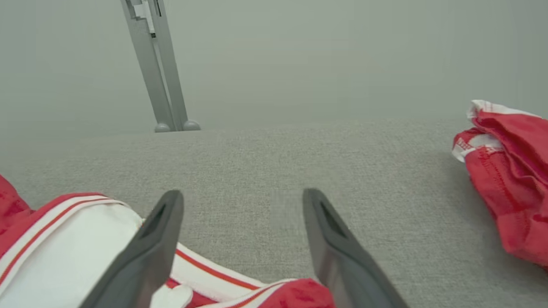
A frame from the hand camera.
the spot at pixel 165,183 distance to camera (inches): 11
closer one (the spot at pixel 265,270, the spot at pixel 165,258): spot at pixel 165,258
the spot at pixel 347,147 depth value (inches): 14
